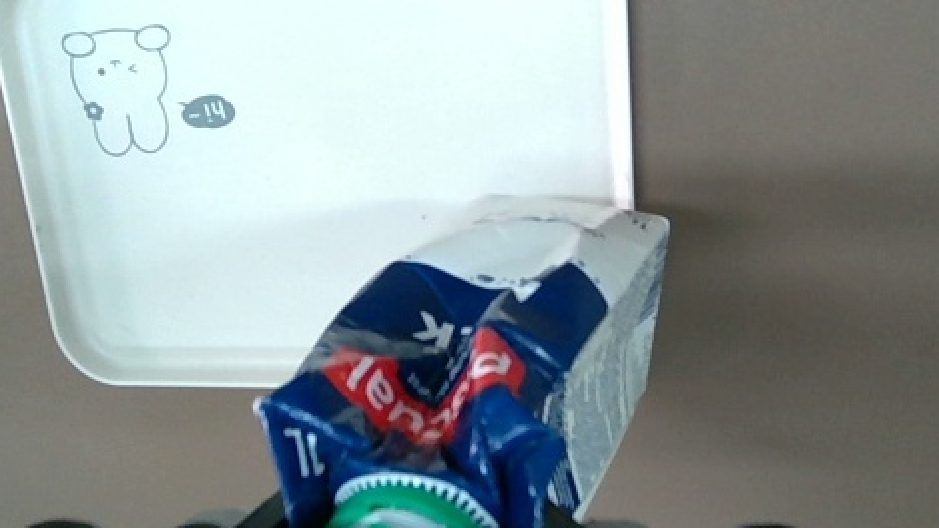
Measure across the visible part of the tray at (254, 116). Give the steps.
Real size ≈ 30.9 cm
Edge pixels: (22, 186), (629, 117)
Size in the image = √((629 − 22)² + (186 − 117)²) = 611 px
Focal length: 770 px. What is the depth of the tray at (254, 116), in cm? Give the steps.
Depth = focal length × real size ÷ size in the image = 770 × 30.9 ÷ 611 = 38.9 cm
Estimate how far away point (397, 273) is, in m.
0.17
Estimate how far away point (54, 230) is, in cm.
40.7
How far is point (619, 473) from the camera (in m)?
0.38
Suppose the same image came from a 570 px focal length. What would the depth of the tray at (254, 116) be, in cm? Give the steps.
Depth = focal length × real size ÷ size in the image = 570 × 30.9 ÷ 611 = 28.8 cm
